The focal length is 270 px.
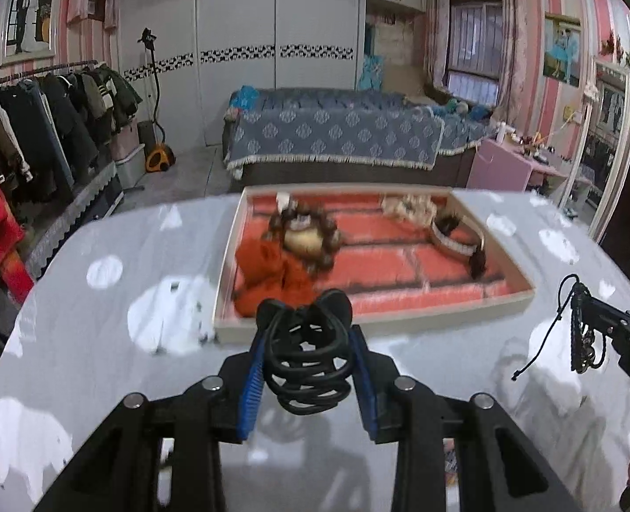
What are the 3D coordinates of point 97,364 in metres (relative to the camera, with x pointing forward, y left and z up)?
(0.178, 0.203, -0.101)

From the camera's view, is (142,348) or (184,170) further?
(184,170)

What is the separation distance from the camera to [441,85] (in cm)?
267.3

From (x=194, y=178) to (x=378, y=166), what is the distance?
1713 millimetres

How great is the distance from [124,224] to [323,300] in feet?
1.291

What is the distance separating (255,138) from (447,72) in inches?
118.19

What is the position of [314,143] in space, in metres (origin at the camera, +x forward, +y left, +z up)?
(1.405, 0.002, 0.618)

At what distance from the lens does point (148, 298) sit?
0.246m

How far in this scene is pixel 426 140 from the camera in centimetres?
153.1

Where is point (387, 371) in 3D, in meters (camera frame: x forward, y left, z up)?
(0.081, -0.024, -0.038)

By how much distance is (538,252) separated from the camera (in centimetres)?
32.4

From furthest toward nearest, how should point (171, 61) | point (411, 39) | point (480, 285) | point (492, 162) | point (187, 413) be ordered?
point (411, 39) > point (171, 61) > point (492, 162) > point (480, 285) > point (187, 413)

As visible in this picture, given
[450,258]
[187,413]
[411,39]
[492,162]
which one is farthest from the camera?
[411,39]

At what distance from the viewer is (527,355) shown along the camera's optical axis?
20.0 cm

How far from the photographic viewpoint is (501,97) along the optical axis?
1.738 m

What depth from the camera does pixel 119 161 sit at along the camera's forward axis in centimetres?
197.8

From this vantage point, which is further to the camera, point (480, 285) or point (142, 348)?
point (480, 285)

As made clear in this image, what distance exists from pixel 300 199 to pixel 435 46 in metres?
3.561

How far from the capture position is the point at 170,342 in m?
0.212

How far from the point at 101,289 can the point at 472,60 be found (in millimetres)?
3820

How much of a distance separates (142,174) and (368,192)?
290.1 centimetres

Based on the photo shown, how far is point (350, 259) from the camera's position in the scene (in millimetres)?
308

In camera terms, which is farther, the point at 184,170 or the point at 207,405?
the point at 184,170
